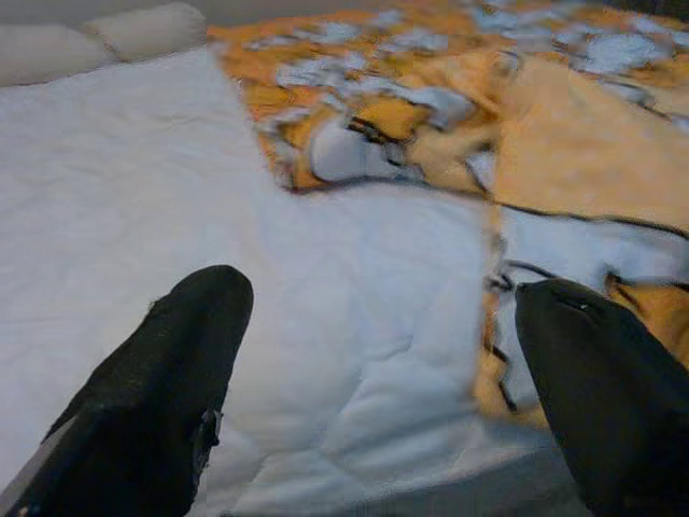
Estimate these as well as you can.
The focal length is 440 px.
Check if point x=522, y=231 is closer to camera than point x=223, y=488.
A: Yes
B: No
B
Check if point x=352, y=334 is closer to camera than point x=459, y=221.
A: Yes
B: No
A
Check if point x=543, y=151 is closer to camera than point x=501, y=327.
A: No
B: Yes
A
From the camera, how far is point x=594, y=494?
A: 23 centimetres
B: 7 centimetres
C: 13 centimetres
B
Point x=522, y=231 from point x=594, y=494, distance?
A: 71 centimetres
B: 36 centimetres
B
